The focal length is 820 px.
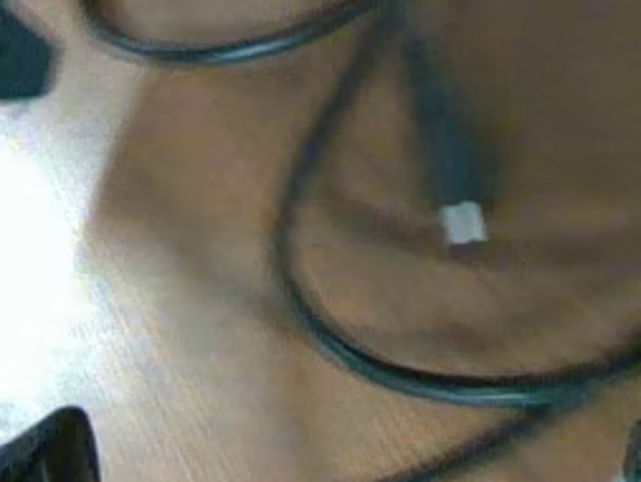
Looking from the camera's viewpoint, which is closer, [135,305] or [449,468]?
[449,468]

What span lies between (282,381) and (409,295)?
40 mm

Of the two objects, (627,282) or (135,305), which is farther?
(135,305)

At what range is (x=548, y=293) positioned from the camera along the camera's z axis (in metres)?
0.20

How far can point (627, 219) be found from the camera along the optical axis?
0.20 meters

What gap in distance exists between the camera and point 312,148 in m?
0.23

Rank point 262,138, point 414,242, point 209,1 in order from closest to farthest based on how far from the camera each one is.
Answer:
point 414,242
point 262,138
point 209,1

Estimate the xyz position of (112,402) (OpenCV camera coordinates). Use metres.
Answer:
(-0.057, 0.044, 0.234)

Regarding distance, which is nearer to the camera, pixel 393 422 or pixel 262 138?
pixel 393 422

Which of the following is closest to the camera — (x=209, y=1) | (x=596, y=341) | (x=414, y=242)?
(x=596, y=341)

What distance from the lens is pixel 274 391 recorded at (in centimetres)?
21.7

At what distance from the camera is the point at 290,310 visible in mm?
221

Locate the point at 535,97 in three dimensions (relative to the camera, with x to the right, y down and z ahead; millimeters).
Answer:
(57, -38, 212)

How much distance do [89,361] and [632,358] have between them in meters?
0.15

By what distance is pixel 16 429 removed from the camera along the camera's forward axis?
0.796ft

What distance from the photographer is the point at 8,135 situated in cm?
27.3

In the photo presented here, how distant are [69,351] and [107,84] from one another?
8.4cm

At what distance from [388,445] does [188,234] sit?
82 mm

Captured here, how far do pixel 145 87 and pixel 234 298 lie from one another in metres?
0.08

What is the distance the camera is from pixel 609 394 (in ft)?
0.62

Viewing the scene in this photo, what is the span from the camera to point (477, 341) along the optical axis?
0.661ft

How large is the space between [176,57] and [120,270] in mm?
68

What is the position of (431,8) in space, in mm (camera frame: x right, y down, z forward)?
(32, -66, 229)
